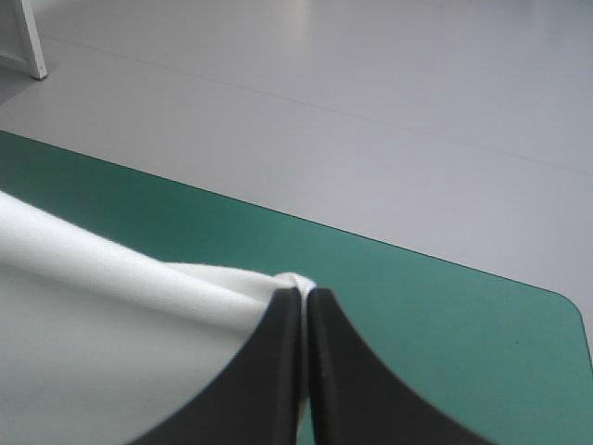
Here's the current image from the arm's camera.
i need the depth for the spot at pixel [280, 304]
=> Approximately 4.2 inches
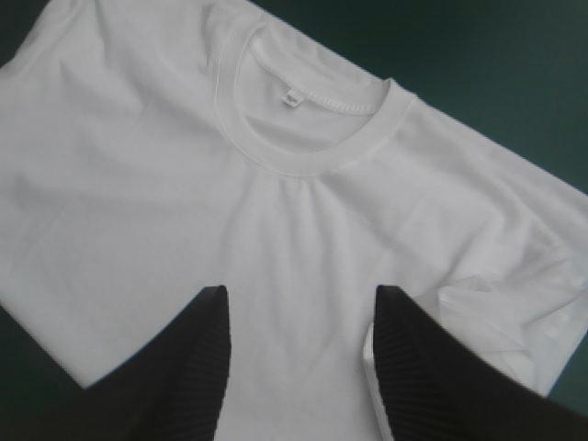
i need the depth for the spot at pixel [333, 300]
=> Approximately 13.5 inches
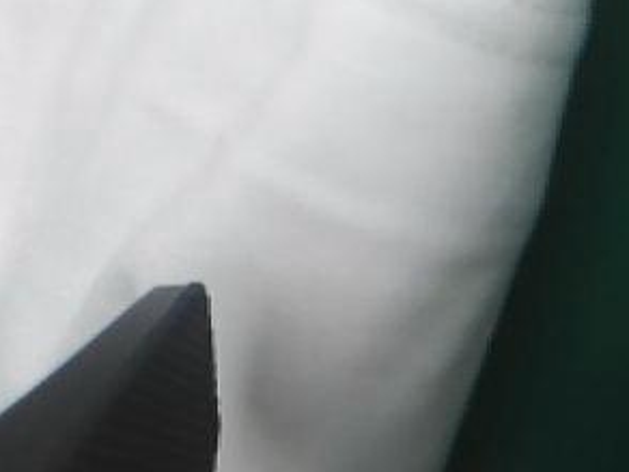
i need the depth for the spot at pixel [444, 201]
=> Approximately 5.3 inches
